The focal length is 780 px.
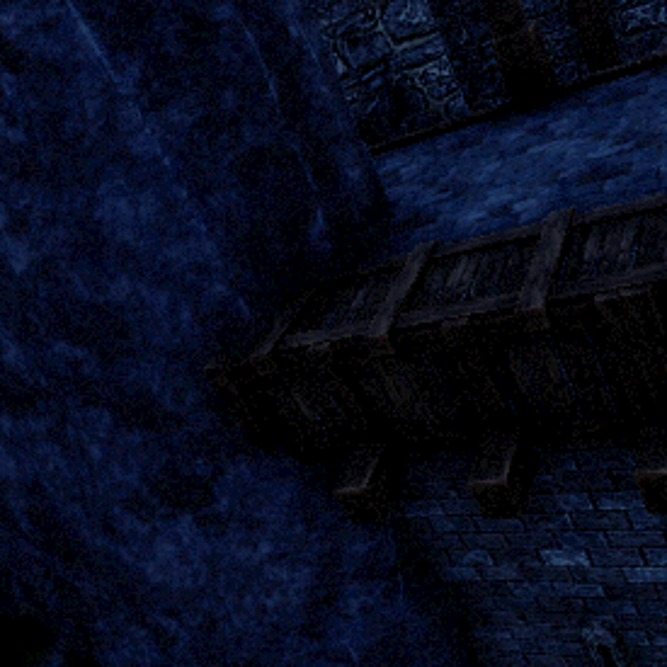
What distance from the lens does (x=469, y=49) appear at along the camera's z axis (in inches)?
420

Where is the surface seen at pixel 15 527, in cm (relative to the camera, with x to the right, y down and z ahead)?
(-271, 167, 683)

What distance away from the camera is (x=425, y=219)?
245 inches

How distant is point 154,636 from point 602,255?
467 centimetres

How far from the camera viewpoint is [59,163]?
232 inches

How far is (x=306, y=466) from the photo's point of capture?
19.7 feet

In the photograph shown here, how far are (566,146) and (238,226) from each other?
2.68 m

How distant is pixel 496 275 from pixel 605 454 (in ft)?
4.37

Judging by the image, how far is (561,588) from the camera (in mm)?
5785

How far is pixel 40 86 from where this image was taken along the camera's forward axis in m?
5.79

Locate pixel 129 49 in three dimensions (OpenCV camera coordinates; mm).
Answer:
(-1453, -2052, 5721)

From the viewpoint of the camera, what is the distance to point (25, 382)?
6.35 m

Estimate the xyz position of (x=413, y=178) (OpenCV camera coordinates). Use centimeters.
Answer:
(77, -144, 719)

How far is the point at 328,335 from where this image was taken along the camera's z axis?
5180 millimetres

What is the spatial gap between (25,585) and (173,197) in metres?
3.74

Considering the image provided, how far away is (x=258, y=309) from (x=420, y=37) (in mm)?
5220

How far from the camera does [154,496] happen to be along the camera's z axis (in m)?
6.23

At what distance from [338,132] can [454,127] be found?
6.76 feet
